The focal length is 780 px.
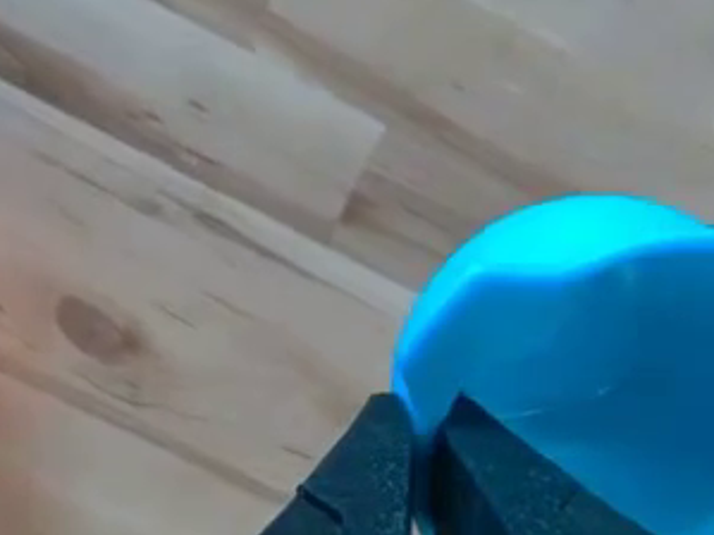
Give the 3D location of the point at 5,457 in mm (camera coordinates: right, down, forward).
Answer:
(-132, 71, 286)

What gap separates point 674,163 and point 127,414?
203mm

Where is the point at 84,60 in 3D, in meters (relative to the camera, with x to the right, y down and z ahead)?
(-0.088, -0.066, 0.250)

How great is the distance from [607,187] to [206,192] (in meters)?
0.129

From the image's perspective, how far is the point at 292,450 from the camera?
0.275 meters

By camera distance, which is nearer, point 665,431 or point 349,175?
point 665,431

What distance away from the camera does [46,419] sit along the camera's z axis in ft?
0.920

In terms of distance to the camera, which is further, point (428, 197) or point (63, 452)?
point (63, 452)

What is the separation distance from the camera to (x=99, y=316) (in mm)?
269

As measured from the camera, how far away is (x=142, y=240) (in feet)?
0.859

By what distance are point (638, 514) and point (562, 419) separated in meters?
0.019

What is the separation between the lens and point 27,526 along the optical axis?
0.957ft

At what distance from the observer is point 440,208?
0.822ft

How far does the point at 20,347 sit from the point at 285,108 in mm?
129

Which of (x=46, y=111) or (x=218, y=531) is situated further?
(x=218, y=531)

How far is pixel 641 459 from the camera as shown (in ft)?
0.421

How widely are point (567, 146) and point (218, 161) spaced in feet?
0.364

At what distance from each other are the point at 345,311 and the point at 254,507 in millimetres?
83

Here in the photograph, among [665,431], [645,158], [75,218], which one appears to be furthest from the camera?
[75,218]

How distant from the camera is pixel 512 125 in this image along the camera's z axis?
243 mm

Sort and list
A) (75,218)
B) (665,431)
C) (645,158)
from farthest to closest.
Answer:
(75,218), (645,158), (665,431)

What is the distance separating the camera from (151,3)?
0.244 m

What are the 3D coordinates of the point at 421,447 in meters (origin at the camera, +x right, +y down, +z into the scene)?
(0.008, 0.021, 0.090)
